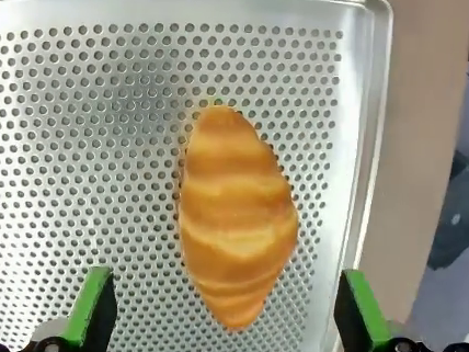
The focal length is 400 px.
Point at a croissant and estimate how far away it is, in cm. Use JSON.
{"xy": [238, 215], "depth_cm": 19.6}
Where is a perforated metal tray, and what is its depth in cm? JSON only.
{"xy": [35, 105], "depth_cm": 19.9}
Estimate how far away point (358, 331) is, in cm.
10.6
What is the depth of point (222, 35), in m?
0.208
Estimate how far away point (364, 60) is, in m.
0.231
